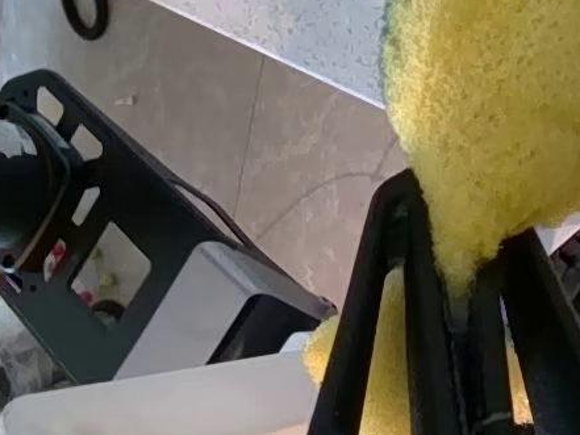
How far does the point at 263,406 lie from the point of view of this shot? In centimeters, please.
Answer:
39.1 cm
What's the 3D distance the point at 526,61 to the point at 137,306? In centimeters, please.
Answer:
49.2 cm
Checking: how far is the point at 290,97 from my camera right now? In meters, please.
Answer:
1.652 m
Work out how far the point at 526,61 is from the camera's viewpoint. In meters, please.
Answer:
0.099 m
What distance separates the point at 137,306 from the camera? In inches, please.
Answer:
22.3 in
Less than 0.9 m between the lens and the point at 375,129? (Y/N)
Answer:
N
